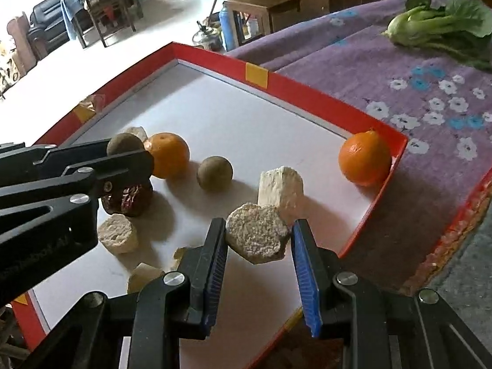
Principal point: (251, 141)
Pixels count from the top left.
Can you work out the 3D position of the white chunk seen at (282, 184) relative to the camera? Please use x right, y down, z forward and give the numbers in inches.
(0.6, 0.5, 5.6)
